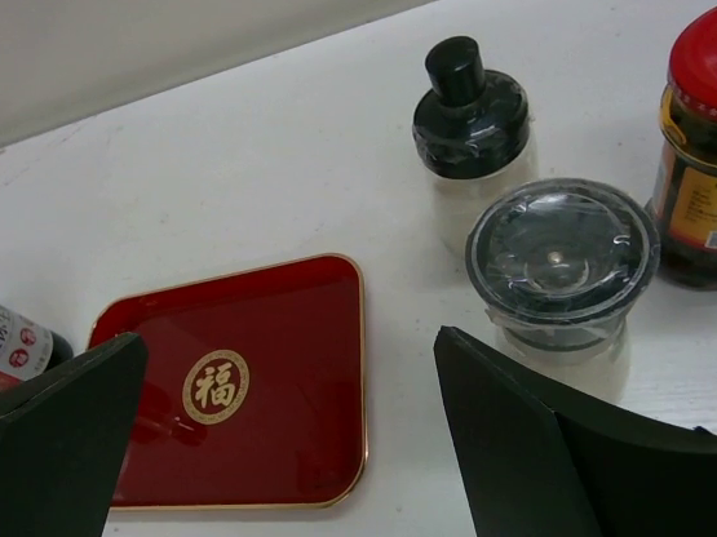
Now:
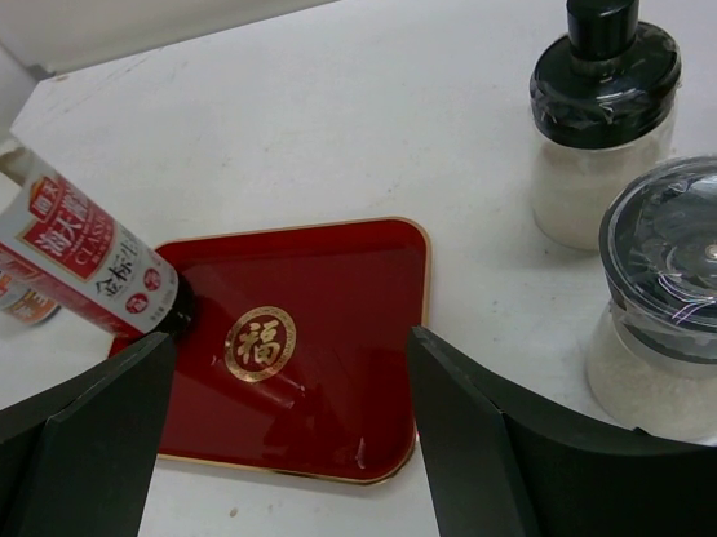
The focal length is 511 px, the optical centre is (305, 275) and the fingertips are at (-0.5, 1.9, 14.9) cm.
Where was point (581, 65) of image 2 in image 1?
[448, 110]
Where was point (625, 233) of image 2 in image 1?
[484, 250]
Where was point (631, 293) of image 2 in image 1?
[492, 300]
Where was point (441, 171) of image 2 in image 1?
[361, 207]
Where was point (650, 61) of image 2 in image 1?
[501, 103]
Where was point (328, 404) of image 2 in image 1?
[290, 435]
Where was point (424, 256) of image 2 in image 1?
[358, 286]
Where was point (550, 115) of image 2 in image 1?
[430, 154]
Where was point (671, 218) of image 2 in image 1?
[517, 234]
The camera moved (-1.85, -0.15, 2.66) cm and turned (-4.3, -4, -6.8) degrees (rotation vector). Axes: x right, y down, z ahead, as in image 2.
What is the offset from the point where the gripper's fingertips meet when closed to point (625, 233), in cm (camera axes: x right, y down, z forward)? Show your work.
Match in image 1: (484, 250)
Lens distortion: small
Without the rotation = (484, 250) rotated by (4.3, 4, 6.8) degrees = (530, 234)
Disparity in x = 530 − 625 = -95 px
Pixels from centre = 530 − 305 = 225 px
Depth = (focal length × move right − pixels from centre × move ahead) ÷ disparity = (511 × (-1.85) − 225 × 2.66) ÷ (-95) = (-945.35 − 598.5) ÷ (-95) = -1543.85 ÷ (-95) = 16.3 cm
Right of the camera ≈ 10.4 cm
Down from the camera ≈ -1.4 cm
Offset = (right, down, depth) − fingertips = (10.4, -1.4, 16.3) − (-0.5, 1.9, 14.9) = (10.9, -3.3, 1.4) cm
Would closing now pinch that exact spot? no
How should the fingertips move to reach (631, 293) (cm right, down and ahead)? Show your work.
Match in image 1: (492, 300)
Lens distortion: small
Without the rotation = (492, 300) rotated by (4.3, 4, 6.8) degrees = (531, 287)
Disparity in x = 531 − 631 = -100 px
Pixels from centre = 531 − 305 = 226 px
Depth = (focal length × move right − pixels from centre × move ahead) ÷ disparity = (511 × (-1.85) − 226 × 2.66) ÷ (-100) = (-945.35 − 601.16) ÷ (-100) = -1546.51 ÷ (-100) = 15.5 cm
Right of the camera = (x − centre x) × depth ÷ focal length = (631 − 305) × 15.5 ÷ 511 = 9.9 cm
Down from the camera = (y − centre y) × depth ÷ focal length = (293 − 275) × 15.5 ÷ 511 = 0.5 cm
Offset = (right, down, depth) − fingertips = (9.9, 0.5, 15.5) − (-0.5, 1.9, 14.9) = (10.4, -1.4, 0.6) cm
Would closing now pinch that exact spot? no
